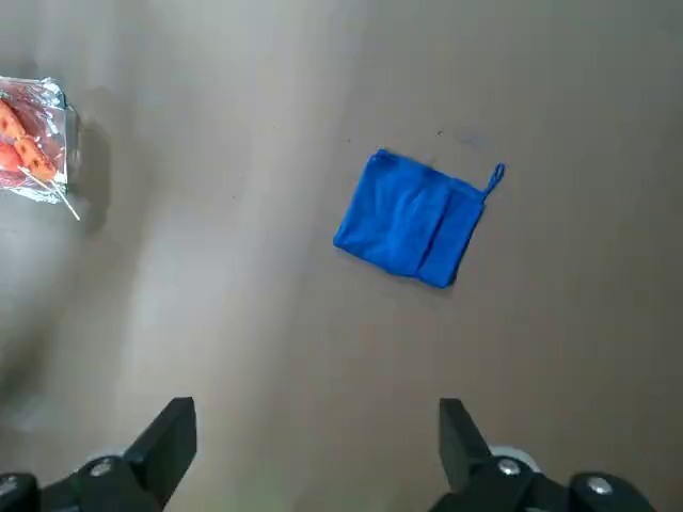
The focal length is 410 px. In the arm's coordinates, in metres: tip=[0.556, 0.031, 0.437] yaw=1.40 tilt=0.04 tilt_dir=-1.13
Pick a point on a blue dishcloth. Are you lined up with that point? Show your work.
Blue dishcloth: pixel (409, 223)
Where the gripper would land: (348, 254)
Error right in the picture ≈ 0.084 m
Error up in the picture ≈ 0.044 m
Picture right, in the arm's axes = (cos(yaw), sin(yaw)) = (cos(1.40), sin(1.40)) = (0.170, 0.985)
Picture up, in the arm's axes = (-sin(yaw), cos(yaw)) = (-0.985, 0.170)
Move = error right * picture right + error up * picture up = 0.084 * (0.170, 0.985) + 0.044 * (-0.985, 0.170) = (-0.029, 0.090) m
New position = tip + move = (0.556, 0.031) + (-0.029, 0.090) = (0.527, 0.121) m
Distance to move = sqrt((-0.029)^2 + 0.090^2) = 0.095 m
Lined up (within 0.02 m)? 0.095 >= 0.02, so no
